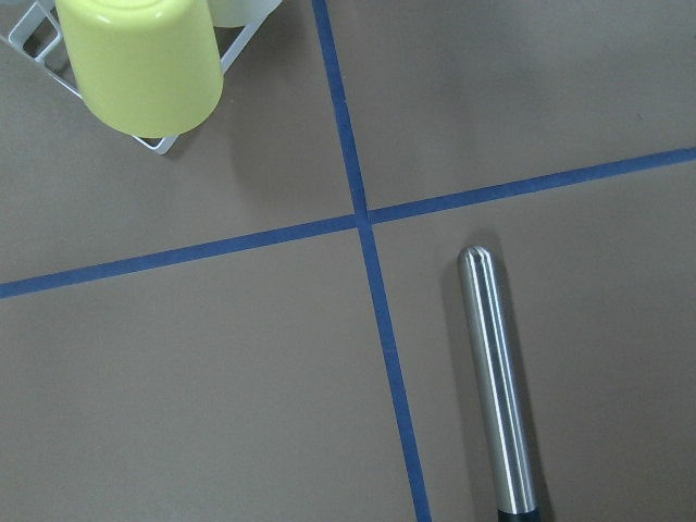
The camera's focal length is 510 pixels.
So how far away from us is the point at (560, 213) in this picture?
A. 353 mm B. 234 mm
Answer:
A
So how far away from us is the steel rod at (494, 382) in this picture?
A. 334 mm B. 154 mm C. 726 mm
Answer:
A
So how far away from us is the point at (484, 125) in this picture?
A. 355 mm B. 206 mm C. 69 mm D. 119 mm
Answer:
A
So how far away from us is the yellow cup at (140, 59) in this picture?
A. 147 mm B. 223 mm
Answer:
B
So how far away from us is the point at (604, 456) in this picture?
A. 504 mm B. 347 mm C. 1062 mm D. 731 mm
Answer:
B
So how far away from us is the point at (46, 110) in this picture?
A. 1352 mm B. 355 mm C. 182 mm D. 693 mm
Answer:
B
